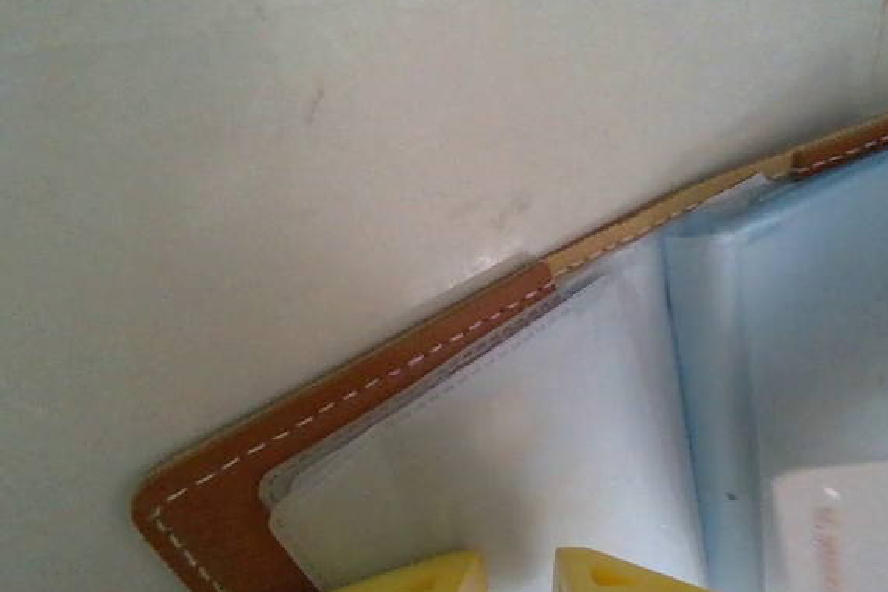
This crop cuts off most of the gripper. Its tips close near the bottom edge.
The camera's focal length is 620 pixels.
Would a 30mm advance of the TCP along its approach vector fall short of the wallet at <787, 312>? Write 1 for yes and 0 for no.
0
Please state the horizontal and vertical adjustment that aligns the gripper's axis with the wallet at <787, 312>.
right: 1.7in / up: 1.4in
